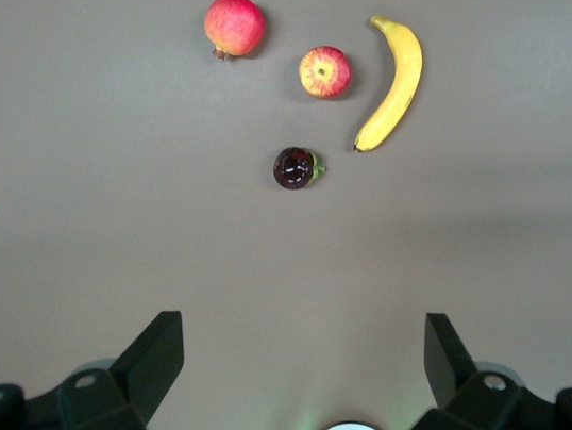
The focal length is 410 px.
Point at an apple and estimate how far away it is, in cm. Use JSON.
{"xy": [324, 73], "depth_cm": 54.5}
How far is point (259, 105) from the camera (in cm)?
62.1
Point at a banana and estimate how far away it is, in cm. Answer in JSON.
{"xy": [403, 42], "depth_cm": 56.2}
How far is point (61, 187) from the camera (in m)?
0.660
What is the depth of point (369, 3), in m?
0.588
